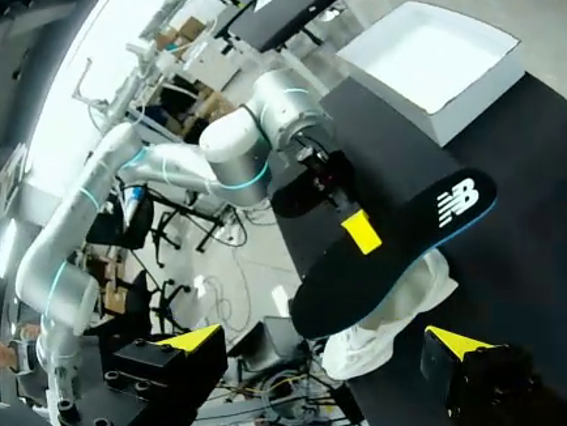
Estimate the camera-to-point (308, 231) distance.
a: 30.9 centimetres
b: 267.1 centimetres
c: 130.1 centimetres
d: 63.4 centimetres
d
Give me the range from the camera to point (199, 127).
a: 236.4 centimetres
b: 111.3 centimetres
a
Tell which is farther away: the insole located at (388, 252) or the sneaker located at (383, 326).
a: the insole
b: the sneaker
b
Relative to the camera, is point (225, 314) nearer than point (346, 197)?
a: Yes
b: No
b
